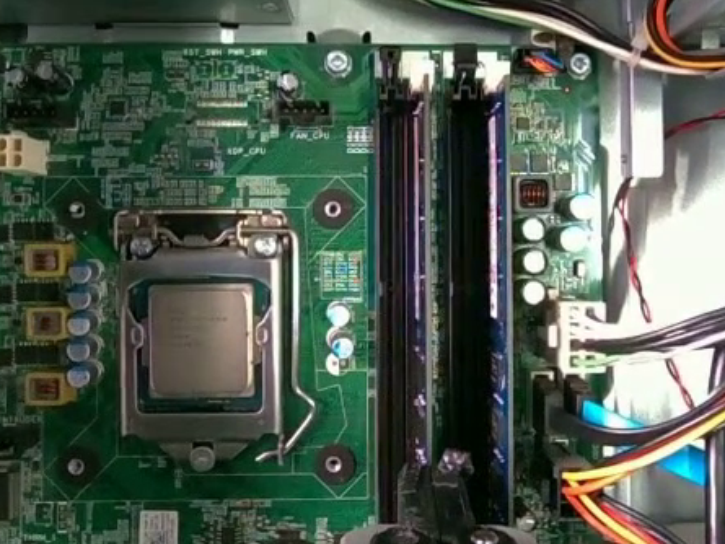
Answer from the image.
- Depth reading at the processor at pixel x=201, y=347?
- 188 mm
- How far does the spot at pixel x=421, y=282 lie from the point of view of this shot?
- 186 mm
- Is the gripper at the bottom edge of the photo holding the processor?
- No, the gripper is not holding the processor.
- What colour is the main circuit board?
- The main circuit board is green.
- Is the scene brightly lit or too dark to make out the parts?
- Brightly lit
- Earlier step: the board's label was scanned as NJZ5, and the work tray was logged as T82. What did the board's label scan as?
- NJZ5
